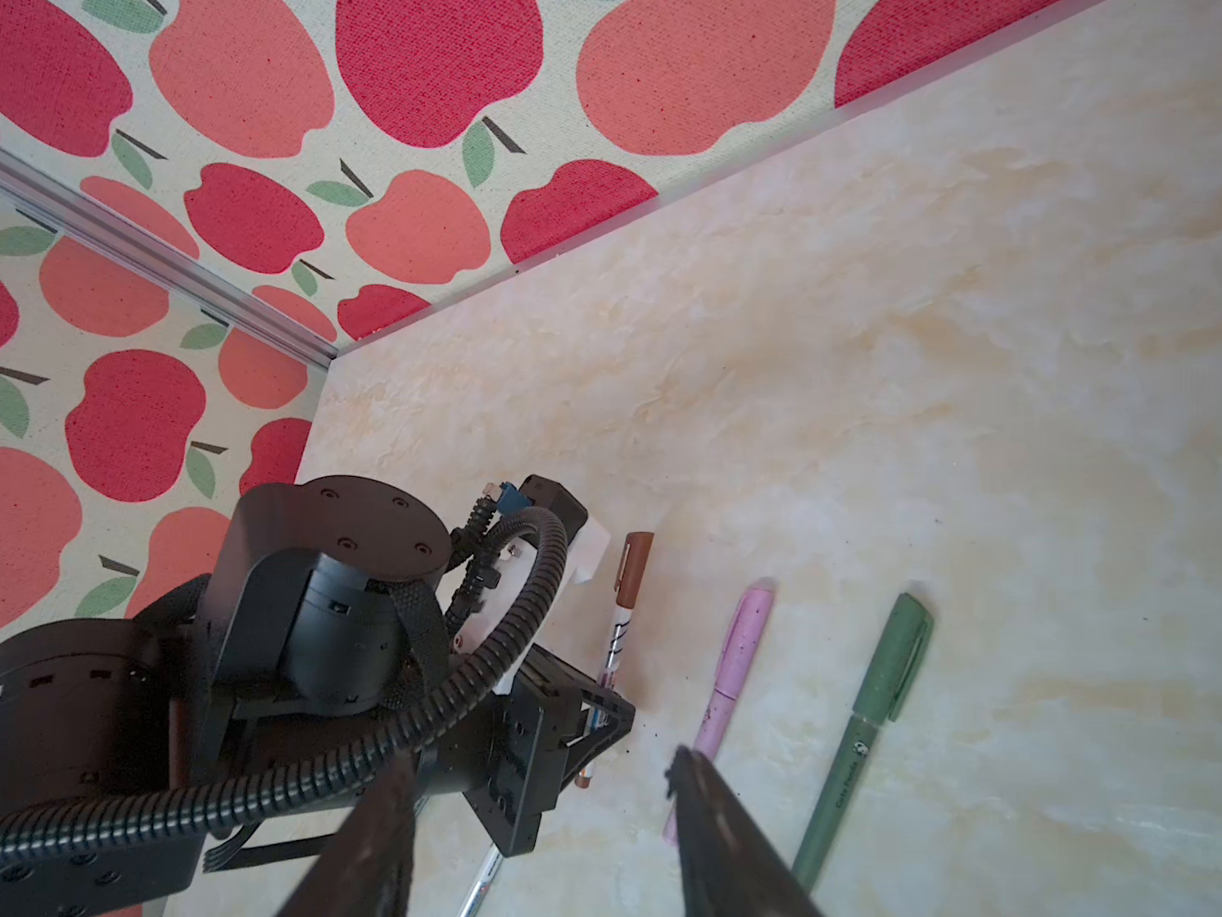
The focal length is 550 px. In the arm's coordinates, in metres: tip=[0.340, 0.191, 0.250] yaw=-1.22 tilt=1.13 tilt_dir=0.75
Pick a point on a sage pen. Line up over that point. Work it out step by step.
Sage pen: at (897, 660)
Where the gripper would land: (864, 791)
Error right in the picture ≈ 0.030 m
Error up in the picture ≈ 0.049 m
Picture right, in the arm's axes = (cos(yaw), sin(yaw)) = (cos(-1.22), sin(-1.22)) = (0.344, -0.939)
Picture up, in the arm's axes = (-sin(yaw), cos(yaw)) = (0.939, 0.344)
Move = error right * picture right + error up * picture up = 0.030 * (0.344, -0.939) + 0.049 * (0.939, 0.344) = (0.056, -0.011) m
Target = tip + move = (0.340, 0.191) + (0.056, -0.011) = (0.396, 0.180) m
Distance to move = sqrt(0.056^2 + (-0.011)^2) = 0.057 m
Lined up before the move (within 0.02 m)? 0.057 >= 0.02, so no
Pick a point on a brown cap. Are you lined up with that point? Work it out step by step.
Brown cap: at (635, 551)
Where the gripper would land: (864, 791)
Error right in the picture ≈ -0.089 m
Error up in the picture ≈ 0.123 m
Picture right, in the arm's axes = (cos(yaw), sin(yaw)) = (cos(-1.22), sin(-1.22)) = (0.344, -0.939)
Picture up, in the arm's axes = (-sin(yaw), cos(yaw)) = (0.939, 0.344)
Move = error right * picture right + error up * picture up = -0.089 * (0.344, -0.939) + 0.123 * (0.939, 0.344) = (0.085, 0.126) m
Target = tip + move = (0.340, 0.191) + (0.085, 0.126) = (0.425, 0.317) m
Distance to move = sqrt(0.085^2 + 0.126^2) = 0.152 m
Lined up (within 0.02 m)? 0.152 >= 0.02, so no
